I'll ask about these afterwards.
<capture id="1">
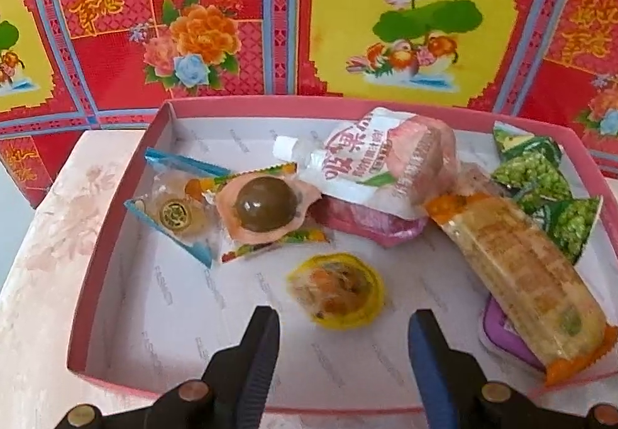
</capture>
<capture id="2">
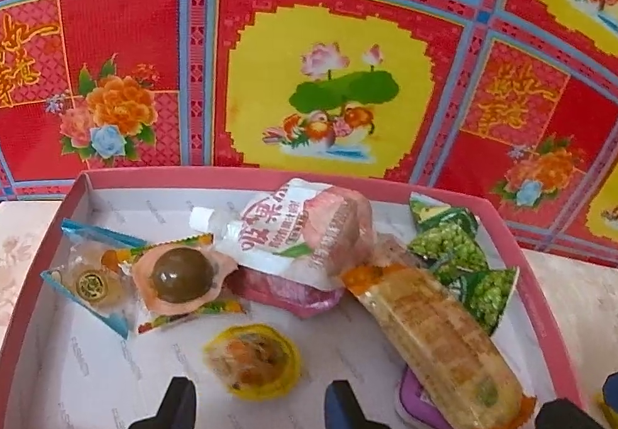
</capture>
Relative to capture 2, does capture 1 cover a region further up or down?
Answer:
Down.
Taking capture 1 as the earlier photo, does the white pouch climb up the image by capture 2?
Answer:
No.
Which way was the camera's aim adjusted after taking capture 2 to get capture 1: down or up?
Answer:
Down.
